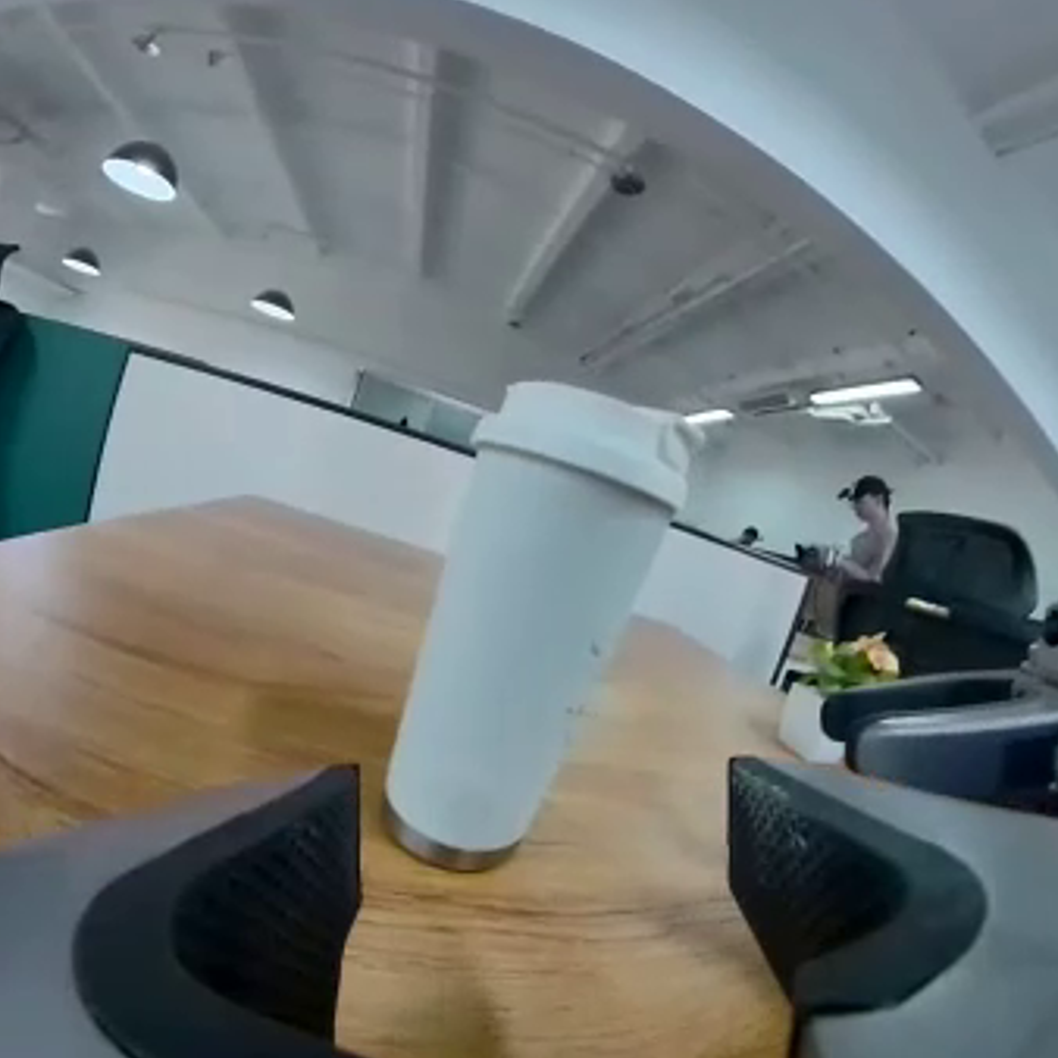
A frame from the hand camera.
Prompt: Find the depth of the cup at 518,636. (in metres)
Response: About 0.170 m.

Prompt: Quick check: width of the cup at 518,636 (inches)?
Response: About 3.0 in.

